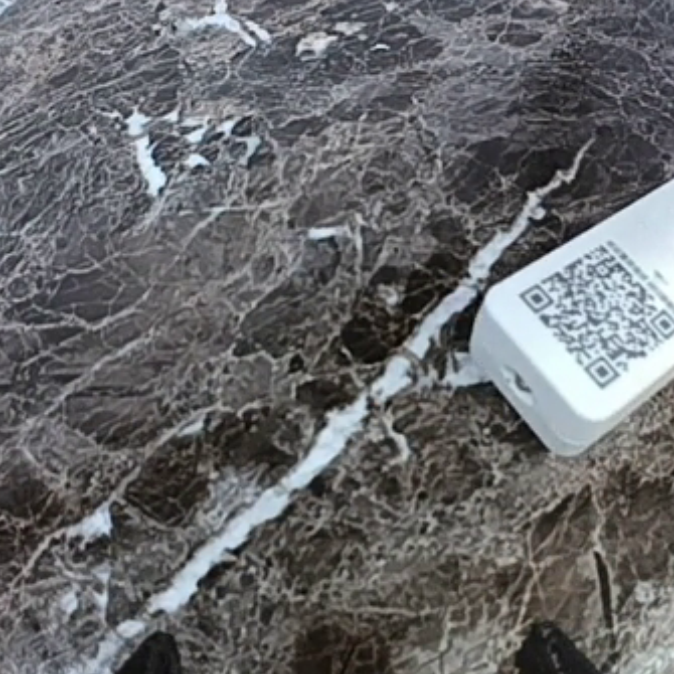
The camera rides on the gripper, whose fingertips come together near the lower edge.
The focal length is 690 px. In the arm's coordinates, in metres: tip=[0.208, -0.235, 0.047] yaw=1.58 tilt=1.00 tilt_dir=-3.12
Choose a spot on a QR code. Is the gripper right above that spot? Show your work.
QR code: pixel (602, 308)
Spot straight below the gripper: (359, 671)
Error right in the picture ≈ 0.053 m
Error up in the picture ≈ 0.067 m
Picture right, in the arm's axes = (cos(yaw), sin(yaw)) = (cos(1.58), sin(1.58)) = (-0.009, 1.000)
Picture up, in the arm's axes = (-sin(yaw), cos(yaw)) = (-1.000, -0.009)
Move = error right * picture right + error up * picture up = 0.053 * (-0.009, 1.000) + 0.067 * (-1.000, -0.009) = (-0.067, 0.052) m
Target = tip + move = (0.208, -0.235) + (-0.067, 0.052) = (0.141, -0.183) m
Distance to move = sqrt((-0.067)^2 + 0.052^2) = 0.085 m
Lined up (within 0.02 m)? 0.085 >= 0.02, so no
